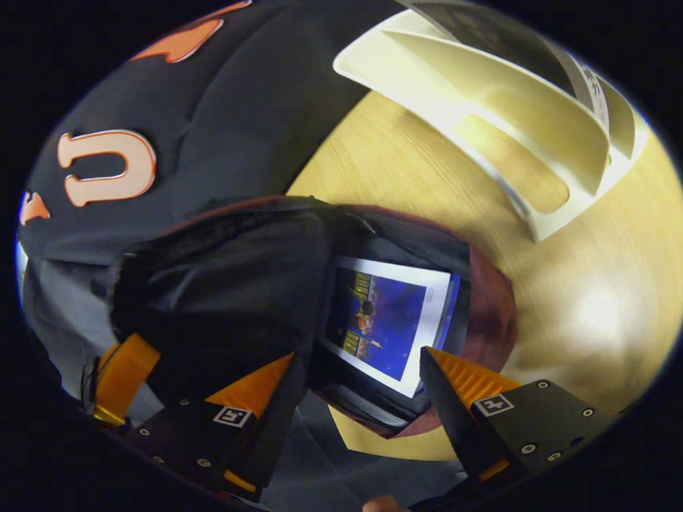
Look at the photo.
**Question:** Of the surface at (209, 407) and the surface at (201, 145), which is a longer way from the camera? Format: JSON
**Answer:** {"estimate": "surface at (201, 145)"}

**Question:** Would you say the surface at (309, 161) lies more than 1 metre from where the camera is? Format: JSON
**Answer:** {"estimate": false}

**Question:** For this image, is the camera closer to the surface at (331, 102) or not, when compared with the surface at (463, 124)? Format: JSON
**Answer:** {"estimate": false}

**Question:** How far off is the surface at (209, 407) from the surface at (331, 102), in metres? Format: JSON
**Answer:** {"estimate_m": 0.582}

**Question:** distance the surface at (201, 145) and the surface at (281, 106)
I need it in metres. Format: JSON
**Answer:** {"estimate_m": 0.181}

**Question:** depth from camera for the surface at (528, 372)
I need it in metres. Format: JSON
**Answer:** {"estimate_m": 0.154}

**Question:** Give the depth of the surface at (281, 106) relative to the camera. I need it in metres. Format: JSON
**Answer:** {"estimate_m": 0.359}

